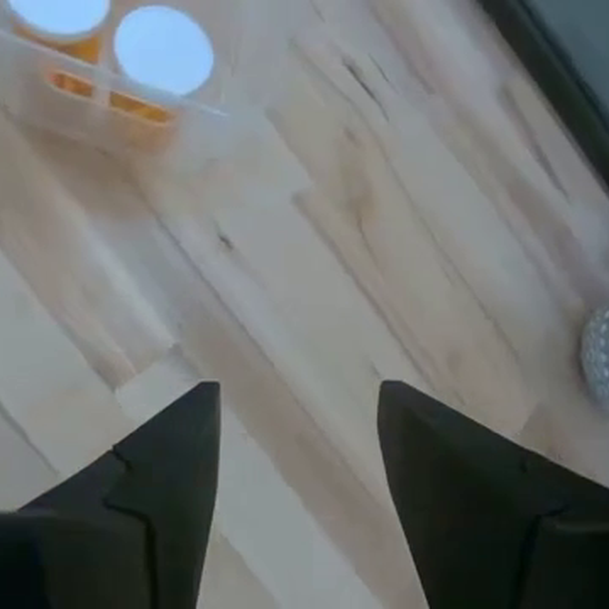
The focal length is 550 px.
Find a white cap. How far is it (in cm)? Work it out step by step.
Position in the image: (163, 41)
Opposite edges: (116, 32), (212, 64)
Size in the image = sqrt((212 - 116)^2 + (64 - 32)^2) = 101 px
Physical size: about 4.4 cm
Depth = focal length * physical size / size in the image = 550 * 4.4 / 101 = 24.0 cm
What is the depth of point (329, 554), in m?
0.306
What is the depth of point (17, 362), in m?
0.270
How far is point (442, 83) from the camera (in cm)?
40.0
